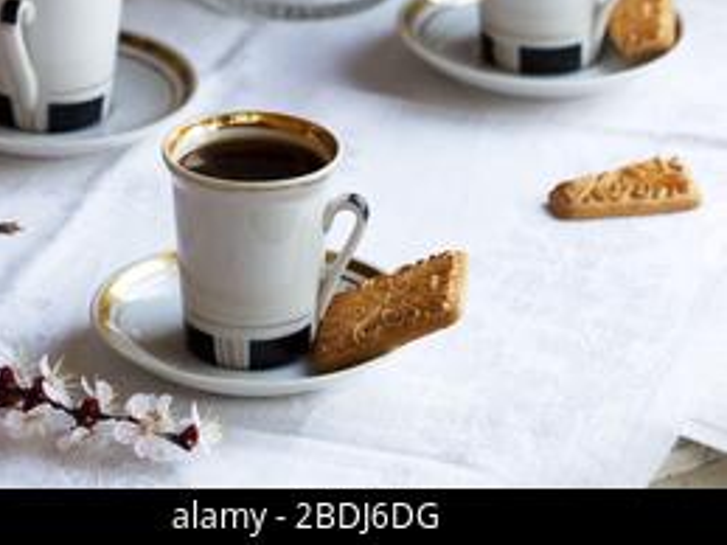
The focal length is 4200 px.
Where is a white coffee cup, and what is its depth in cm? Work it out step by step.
Pixel: (256, 243)
Edge pixels: (254, 369), (259, 113)
Apparent span = sqrt((259 - 254)**2 + (369 - 113)**2) = 256 px
Actual span ~ 9.1 cm
Distance from the camera = focal length * actual span / apparent span = 4200 * 9.1 / 256 = 149.3 cm
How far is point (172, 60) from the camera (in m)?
1.705
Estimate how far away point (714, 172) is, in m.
1.637
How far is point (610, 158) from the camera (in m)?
1.645
